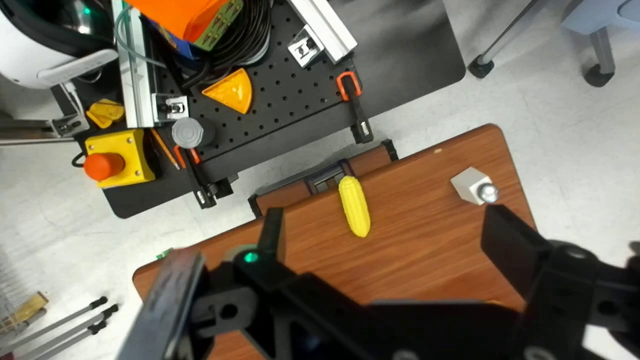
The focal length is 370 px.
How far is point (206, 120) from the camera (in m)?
0.541
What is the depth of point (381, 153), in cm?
118.6
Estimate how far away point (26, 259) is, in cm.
133.3
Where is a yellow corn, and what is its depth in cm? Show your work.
Pixel: (352, 194)
Edge pixels: (347, 176), (363, 237)
Span in pixels = sqrt((363 - 347)^2 + (237 - 176)^2) = 63 px
Real span ≈ 9.1 cm
Depth = focal length * real span / span in pixels = 370 * 9.1 / 63 = 53.4 cm
